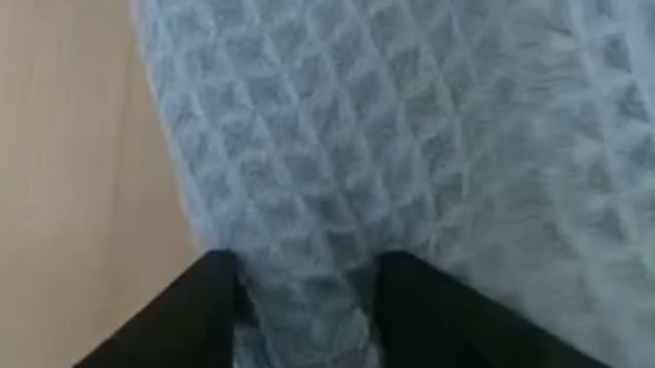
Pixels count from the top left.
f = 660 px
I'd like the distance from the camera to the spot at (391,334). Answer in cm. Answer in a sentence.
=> The depth is 10.0 cm.
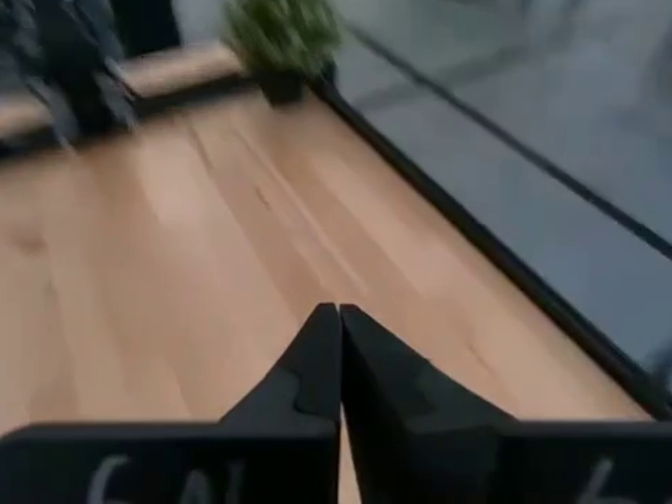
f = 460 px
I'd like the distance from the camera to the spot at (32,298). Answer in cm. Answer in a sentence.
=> The depth is 49.4 cm.
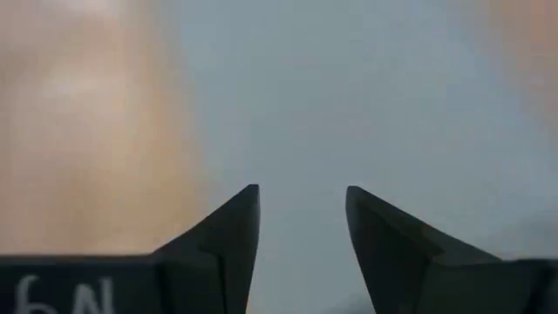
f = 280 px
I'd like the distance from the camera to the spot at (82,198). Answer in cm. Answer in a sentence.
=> The depth is 23.0 cm.
